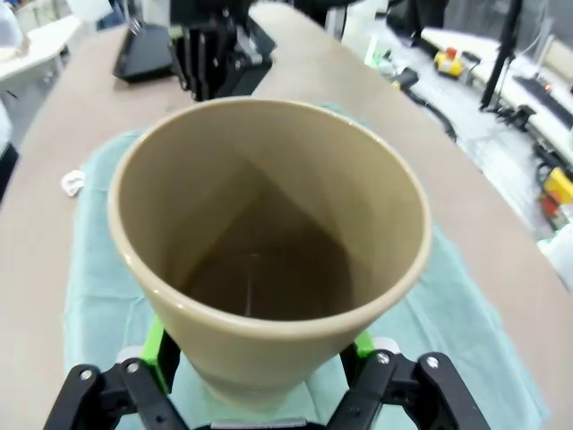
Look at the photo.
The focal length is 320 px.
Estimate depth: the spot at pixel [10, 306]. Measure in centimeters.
22.0
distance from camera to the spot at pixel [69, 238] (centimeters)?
27.4
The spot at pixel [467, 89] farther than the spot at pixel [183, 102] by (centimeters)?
41.3
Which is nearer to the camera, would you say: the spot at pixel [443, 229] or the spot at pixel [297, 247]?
spot at pixel [297, 247]
